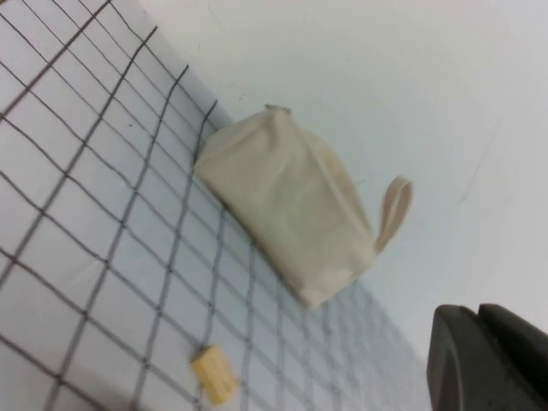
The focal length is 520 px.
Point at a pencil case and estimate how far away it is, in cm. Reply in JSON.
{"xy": [288, 205], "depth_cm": 48.6}
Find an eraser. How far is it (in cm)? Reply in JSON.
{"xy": [214, 374], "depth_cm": 34.9}
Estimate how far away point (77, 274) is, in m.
0.296
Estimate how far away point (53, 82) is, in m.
0.367
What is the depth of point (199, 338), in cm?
37.0
